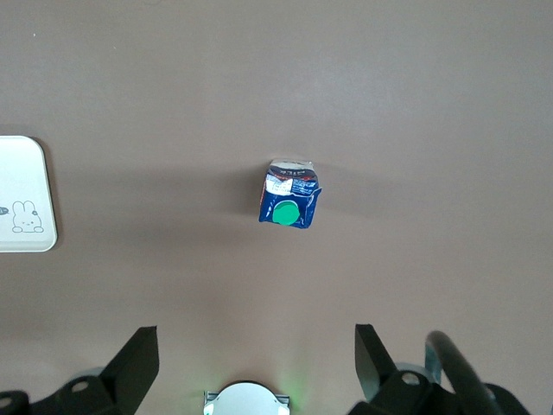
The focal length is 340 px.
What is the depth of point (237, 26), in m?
0.56
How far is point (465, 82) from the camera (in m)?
0.57
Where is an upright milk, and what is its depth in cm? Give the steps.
Pixel: (289, 194)
Edge pixels: (263, 188), (317, 198)
Span in the image = √((317 - 263)² + (198 - 188)²) = 55 px
Actual span ≈ 7.0 cm
Distance = focal length · actual span / span in the image = 340 · 7.0 / 55 = 43.3 cm
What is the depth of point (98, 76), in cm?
57.9
